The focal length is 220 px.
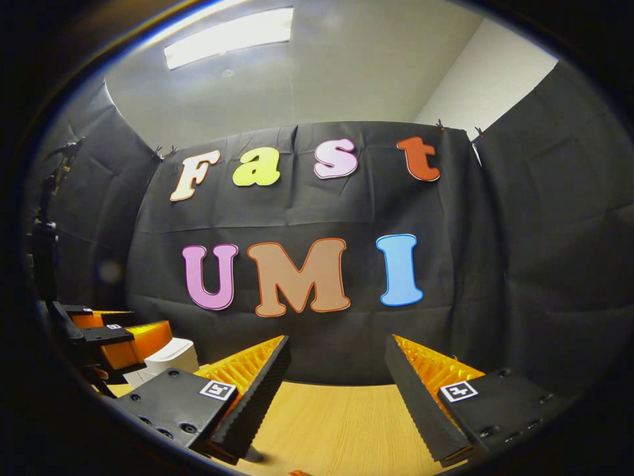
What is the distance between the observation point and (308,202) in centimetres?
79.9

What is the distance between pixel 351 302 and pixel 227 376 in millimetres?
632

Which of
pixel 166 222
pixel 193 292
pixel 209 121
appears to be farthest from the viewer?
pixel 209 121

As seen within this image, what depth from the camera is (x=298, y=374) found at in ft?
2.067

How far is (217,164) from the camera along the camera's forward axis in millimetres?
956

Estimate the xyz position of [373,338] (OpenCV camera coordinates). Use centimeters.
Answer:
(18.2, 37.2, 62.6)

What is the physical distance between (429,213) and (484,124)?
2.753ft

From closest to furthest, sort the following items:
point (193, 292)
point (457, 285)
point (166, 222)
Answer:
1. point (457, 285)
2. point (193, 292)
3. point (166, 222)

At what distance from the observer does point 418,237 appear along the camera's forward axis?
0.698 metres

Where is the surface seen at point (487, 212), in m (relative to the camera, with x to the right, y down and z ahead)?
(0.684, -0.140, 0.683)

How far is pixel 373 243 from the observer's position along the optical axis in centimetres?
71.4

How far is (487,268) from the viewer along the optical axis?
62.1 cm

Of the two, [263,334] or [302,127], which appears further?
[302,127]

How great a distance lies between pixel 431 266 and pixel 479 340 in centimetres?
39.4

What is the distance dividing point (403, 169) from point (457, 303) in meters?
0.617

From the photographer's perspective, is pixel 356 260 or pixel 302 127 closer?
pixel 356 260

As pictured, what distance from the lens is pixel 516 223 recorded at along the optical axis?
57.4 cm

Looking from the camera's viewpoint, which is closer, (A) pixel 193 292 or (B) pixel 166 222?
(A) pixel 193 292

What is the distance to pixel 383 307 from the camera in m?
0.650

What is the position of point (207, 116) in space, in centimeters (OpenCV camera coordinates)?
(-129.1, -162.4, 190.3)

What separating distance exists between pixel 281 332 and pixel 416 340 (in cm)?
46.6

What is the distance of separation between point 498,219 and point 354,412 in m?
0.957

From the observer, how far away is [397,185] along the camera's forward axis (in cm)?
77.0
